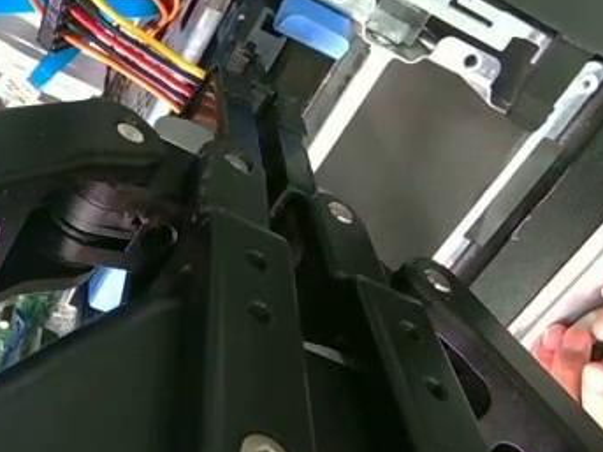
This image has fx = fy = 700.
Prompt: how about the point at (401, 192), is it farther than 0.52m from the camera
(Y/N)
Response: N.

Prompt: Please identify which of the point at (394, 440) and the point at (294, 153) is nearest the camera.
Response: The point at (394, 440).

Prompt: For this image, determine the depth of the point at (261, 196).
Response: 0.118m.

